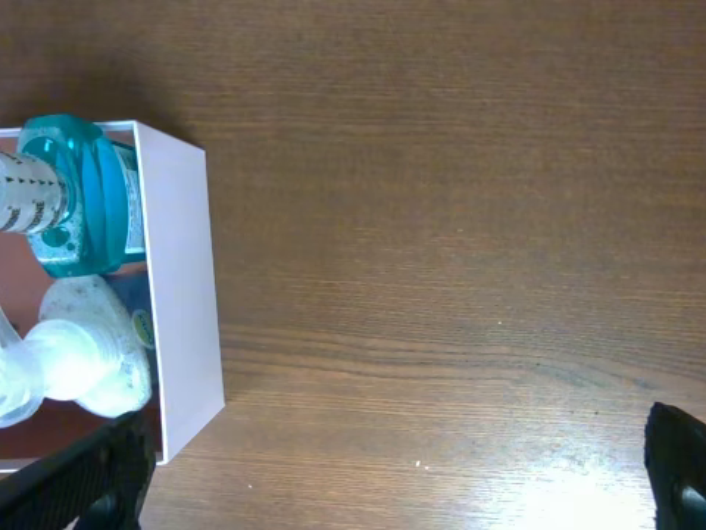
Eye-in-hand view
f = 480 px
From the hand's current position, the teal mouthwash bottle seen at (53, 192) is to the left.
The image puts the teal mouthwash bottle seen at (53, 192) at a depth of 19.9 centimetres.
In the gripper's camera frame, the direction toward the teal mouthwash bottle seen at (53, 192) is up.
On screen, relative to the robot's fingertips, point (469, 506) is lower.
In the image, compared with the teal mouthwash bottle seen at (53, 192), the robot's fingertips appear lower.
